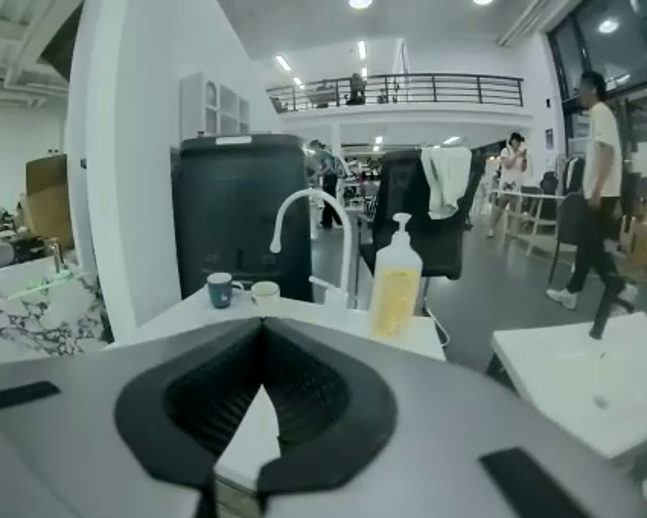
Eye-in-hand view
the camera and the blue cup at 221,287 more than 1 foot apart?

yes

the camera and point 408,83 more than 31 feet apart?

no

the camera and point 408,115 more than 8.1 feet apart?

yes

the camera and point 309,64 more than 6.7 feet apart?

yes

